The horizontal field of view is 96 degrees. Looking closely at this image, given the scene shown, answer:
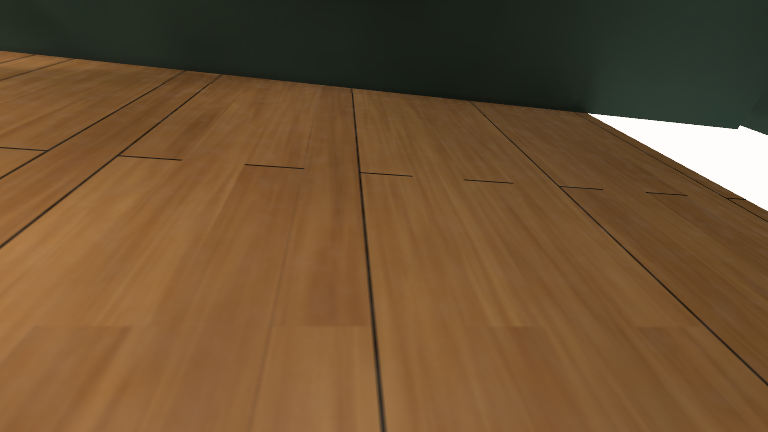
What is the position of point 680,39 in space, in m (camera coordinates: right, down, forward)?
(1.271, -0.757, 1.489)

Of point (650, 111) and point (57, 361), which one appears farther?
point (650, 111)

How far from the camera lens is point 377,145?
0.977 metres

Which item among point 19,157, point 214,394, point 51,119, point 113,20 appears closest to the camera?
point 214,394

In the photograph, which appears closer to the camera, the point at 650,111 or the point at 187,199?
the point at 187,199

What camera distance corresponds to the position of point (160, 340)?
40.2cm

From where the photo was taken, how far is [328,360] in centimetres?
40.8

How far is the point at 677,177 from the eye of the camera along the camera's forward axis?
107.2 cm

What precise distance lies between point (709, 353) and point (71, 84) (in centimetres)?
165.0

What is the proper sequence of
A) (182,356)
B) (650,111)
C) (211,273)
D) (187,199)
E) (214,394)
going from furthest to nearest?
(650,111)
(187,199)
(211,273)
(182,356)
(214,394)

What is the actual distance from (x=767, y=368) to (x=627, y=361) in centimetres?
21.1

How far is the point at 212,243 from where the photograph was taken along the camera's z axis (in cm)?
55.1

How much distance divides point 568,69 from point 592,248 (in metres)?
1.158

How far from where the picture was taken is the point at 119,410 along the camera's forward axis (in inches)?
13.23

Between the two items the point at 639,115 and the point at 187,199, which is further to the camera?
the point at 639,115

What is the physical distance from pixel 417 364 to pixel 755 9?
2106 mm

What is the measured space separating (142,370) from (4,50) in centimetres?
163.5

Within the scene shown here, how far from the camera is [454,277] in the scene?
1.829 feet

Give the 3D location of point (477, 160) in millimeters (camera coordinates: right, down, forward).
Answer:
(264, -157, 979)

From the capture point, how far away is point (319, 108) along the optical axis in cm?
118.5

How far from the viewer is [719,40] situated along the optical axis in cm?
150.7

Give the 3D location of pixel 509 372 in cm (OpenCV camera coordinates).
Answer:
(15.4, 19.2, 42.6)

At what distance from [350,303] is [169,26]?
1.361m
